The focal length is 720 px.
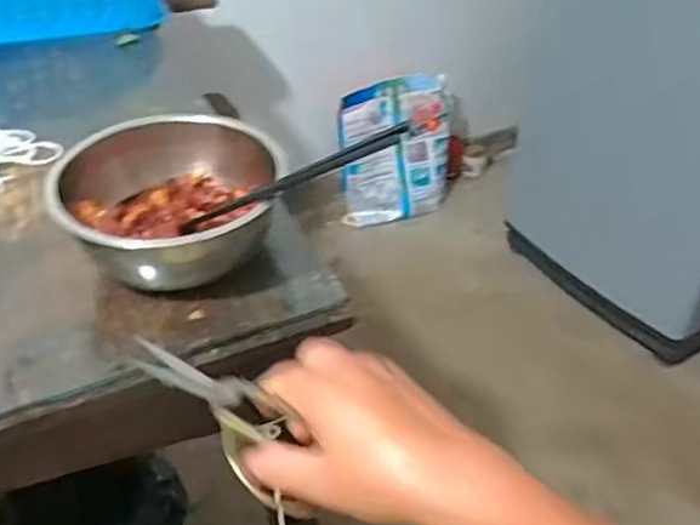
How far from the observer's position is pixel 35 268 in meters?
0.61

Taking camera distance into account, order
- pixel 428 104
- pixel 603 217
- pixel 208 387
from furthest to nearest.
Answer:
pixel 603 217 → pixel 428 104 → pixel 208 387

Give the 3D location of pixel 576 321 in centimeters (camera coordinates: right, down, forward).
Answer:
(55.2, 14.5, 174.2)

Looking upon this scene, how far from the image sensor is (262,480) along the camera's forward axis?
39.7 centimetres

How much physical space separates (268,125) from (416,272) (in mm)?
630

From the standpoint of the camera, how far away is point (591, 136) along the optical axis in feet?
6.62

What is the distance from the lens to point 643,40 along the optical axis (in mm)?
1756

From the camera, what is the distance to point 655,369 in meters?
1.57

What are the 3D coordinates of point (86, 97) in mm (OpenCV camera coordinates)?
(-319, -200, 868)

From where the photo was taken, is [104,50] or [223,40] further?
[223,40]

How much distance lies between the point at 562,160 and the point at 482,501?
192.1 centimetres

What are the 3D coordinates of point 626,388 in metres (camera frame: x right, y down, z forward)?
(0.612, 0.279, 1.585)

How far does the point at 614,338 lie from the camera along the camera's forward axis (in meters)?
1.64

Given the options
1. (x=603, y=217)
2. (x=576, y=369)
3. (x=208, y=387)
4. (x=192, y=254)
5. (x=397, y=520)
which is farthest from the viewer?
(x=603, y=217)

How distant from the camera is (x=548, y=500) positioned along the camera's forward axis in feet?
1.13

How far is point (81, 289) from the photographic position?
0.60 metres

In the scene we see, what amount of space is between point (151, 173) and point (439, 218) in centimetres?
151.6

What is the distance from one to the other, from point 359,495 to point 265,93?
1.61 m

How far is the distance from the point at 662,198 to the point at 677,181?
0.251ft

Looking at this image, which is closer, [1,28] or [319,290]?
[319,290]

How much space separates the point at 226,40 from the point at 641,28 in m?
1.02

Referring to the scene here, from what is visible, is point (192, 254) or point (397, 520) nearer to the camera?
point (397, 520)

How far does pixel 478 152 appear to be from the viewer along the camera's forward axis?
87.98 inches
